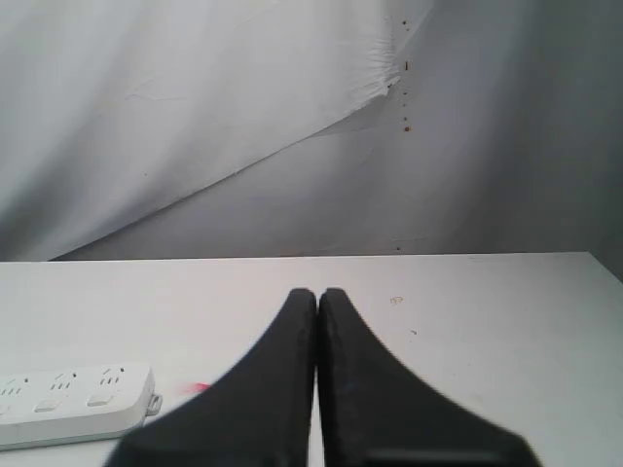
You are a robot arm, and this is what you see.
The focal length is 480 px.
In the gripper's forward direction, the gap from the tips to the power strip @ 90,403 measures 0.219 metres.
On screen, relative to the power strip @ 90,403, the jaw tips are higher.
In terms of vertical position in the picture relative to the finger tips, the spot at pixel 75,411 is further down.
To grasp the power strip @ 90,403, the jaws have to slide left.
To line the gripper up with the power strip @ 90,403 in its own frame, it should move 0.180 metres to the left and 0.211 metres down.
